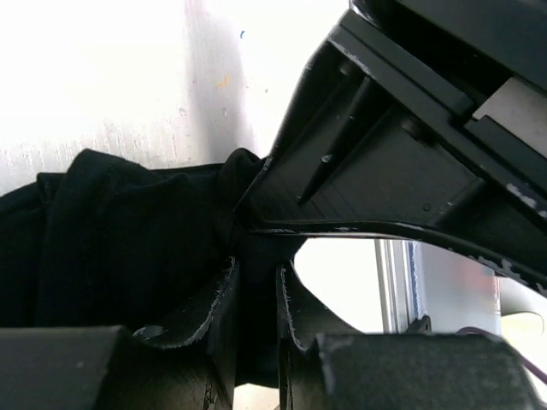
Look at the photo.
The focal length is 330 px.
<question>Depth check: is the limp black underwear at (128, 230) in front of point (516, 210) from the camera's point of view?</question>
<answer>No</answer>
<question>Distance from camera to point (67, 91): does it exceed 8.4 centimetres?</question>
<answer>Yes</answer>
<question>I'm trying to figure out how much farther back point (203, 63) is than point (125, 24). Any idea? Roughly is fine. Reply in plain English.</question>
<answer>Point (203, 63) is farther from the camera than point (125, 24) by 3 centimetres.</answer>
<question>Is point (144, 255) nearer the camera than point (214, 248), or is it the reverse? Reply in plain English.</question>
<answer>In this photo, of point (144, 255) and point (214, 248), the one closer to the camera is point (144, 255).</answer>
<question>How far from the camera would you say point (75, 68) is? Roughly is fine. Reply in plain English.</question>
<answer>Along the camera's viewing axis, point (75, 68) is 11 centimetres out.</answer>
